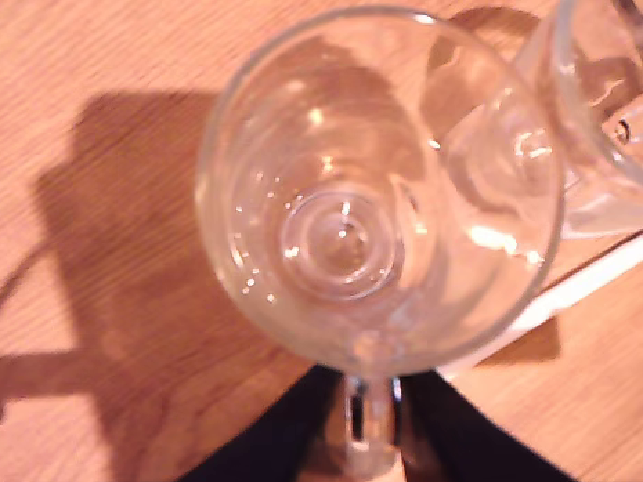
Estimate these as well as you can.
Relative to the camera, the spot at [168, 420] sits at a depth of 20.4 cm.
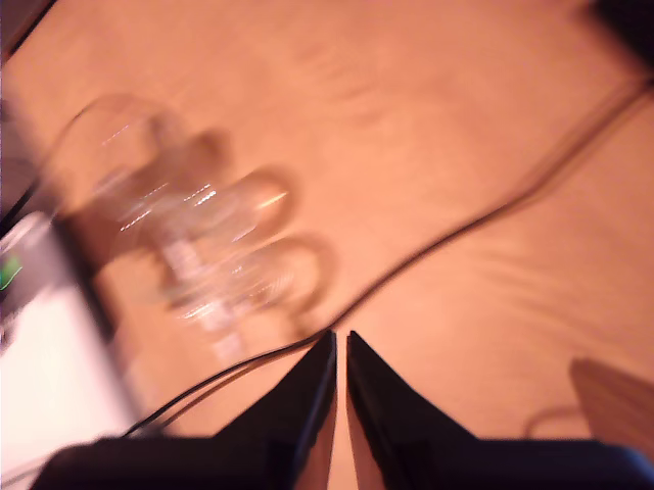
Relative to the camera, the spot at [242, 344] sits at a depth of 36.8 cm.
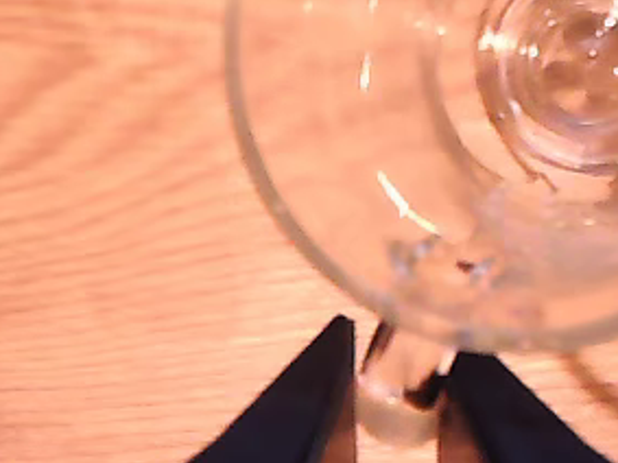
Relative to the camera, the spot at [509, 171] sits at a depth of 21.2 cm.
